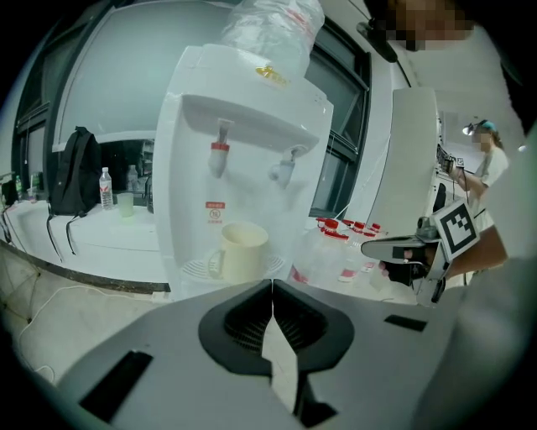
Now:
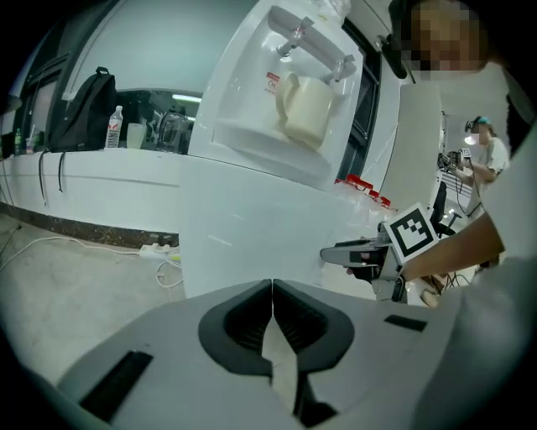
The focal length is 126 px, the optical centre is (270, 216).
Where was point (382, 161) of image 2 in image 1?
[373, 179]
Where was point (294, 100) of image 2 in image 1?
[224, 265]
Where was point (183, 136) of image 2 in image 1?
hidden
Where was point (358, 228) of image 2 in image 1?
[333, 273]
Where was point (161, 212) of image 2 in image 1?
[163, 270]
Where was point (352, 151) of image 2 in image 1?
[343, 168]
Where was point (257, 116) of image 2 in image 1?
[208, 248]
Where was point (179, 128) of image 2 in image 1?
hidden
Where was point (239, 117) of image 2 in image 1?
[194, 254]
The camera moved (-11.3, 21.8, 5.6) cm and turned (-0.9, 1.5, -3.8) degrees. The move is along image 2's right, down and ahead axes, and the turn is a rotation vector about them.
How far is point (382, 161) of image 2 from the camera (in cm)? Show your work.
Same point in image 1: (373, 179)
Lens distortion: too large to triangulate
Estimated depth ≈ 89.8 cm
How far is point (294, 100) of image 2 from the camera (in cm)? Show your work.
Same point in image 1: (224, 265)
Lens distortion: too large to triangulate
Estimated depth ≈ 12.8 cm
